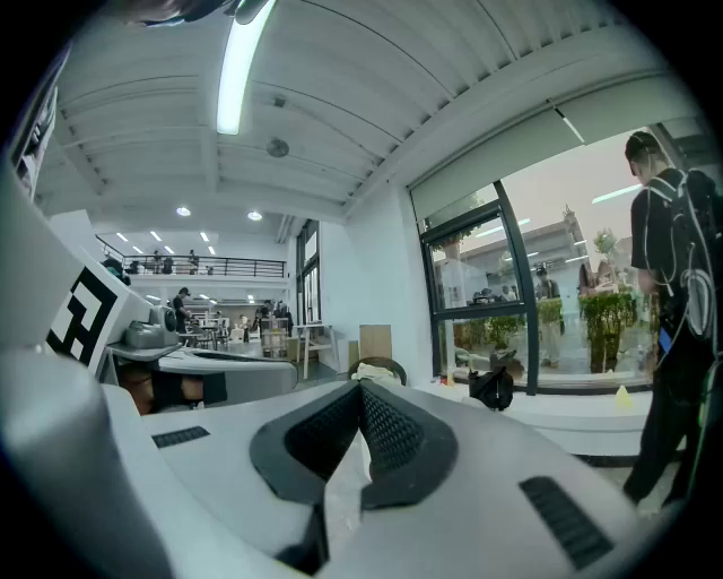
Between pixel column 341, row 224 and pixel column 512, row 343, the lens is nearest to pixel column 512, row 343.
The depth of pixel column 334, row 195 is 8ft.
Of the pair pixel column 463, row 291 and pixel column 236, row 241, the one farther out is pixel column 236, row 241.
